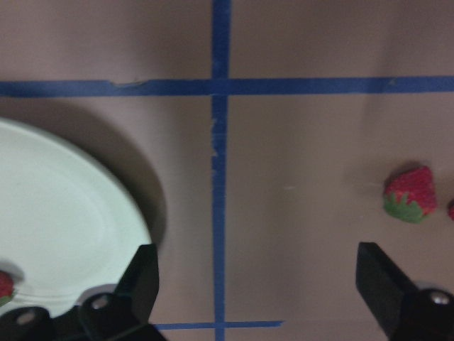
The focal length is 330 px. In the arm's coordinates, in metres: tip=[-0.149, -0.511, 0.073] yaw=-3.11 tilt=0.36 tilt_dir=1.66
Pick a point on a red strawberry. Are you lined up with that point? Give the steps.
Red strawberry: pixel (410, 199)
Going straight down, the gripper lands at: (248, 168)
Offset right in the image ≈ 0.100 m
Offset up in the image ≈ -0.010 m
Image right, in the arm's axes = (cos(yaw), sin(yaw)) = (cos(-3.11), sin(-3.11)) = (-1.000, -0.032)
Image up, in the arm's axes = (-sin(yaw), cos(yaw)) = (0.032, -1.000)
Move = offset right × image right + offset up × image up = 0.100 × (-1.000, -0.032) + (-0.010) × (0.032, -1.000) = (-0.100, 0.007) m
New position = tip + move = (-0.149, -0.511) + (-0.100, 0.007) = (-0.249, -0.504) m
Length of the move = √((-0.100)² + 0.007²) = 0.100 m
Lined up (within 0.02 m)? 0.100 ≥ 0.02, so no
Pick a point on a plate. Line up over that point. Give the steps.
Plate: pixel (73, 227)
Going straight down, the gripper lands at: (248, 168)
Offset right in the image ≈ -0.126 m
Offset up in the image ≈ -0.042 m
Image right, in the arm's axes = (cos(yaw), sin(yaw)) = (cos(-3.11), sin(-3.11)) = (-1.000, -0.032)
Image up, in the arm's axes = (-sin(yaw), cos(yaw)) = (0.032, -1.000)
Move = offset right × image right + offset up × image up = -0.126 × (-1.000, -0.032) + (-0.042) × (0.032, -1.000) = (0.125, 0.046) m
New position = tip + move = (-0.149, -0.511) + (0.125, 0.046) = (-0.024, -0.465) m
Length of the move = √(0.125² + 0.046²) = 0.133 m
Lined up before the move (within 0.02 m)? 0.133 ≥ 0.02, so no
